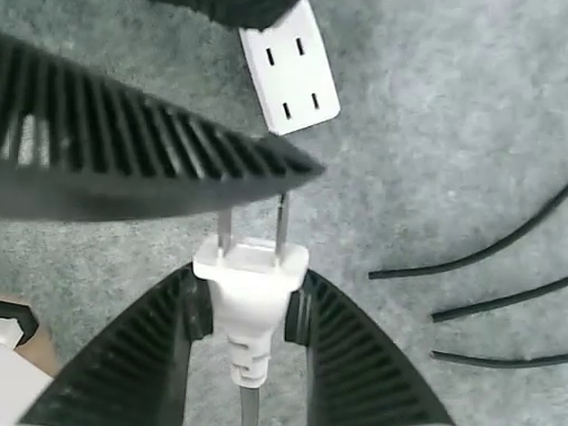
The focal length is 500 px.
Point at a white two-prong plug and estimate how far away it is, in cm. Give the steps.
Pixel: (252, 273)
Edges: (213, 310), (303, 278)
Size in the image = √((303 − 213)² + (310 − 278)²) = 96 px
Real size ≈ 2.2 cm
Depth = focal length × real size / size in the image = 500 × 2.2 / 96 = 11.5 cm
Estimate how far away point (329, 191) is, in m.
0.240
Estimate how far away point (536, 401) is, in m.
0.305
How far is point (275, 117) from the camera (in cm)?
20.3
